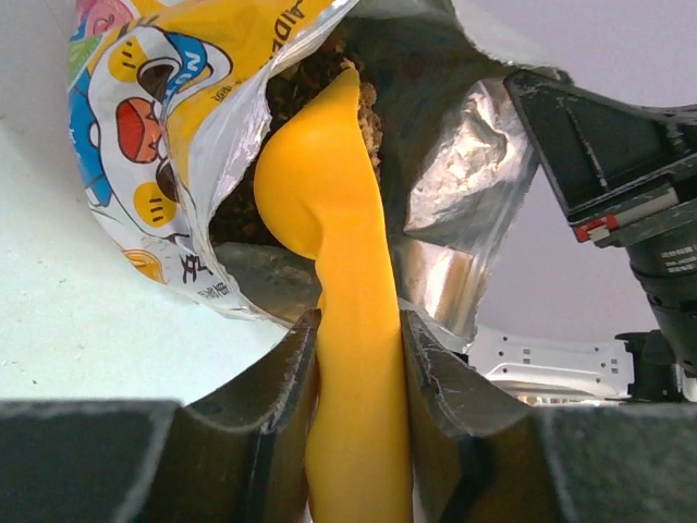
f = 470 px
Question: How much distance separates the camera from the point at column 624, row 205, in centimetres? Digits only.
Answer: 22.8

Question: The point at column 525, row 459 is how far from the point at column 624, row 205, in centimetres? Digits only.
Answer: 23.0

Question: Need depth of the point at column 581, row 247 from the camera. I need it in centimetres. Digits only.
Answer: 70.9

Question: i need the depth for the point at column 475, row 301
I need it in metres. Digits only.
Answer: 0.233

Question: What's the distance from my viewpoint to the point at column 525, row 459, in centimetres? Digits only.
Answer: 3.9

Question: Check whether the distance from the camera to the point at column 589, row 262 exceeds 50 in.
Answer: no

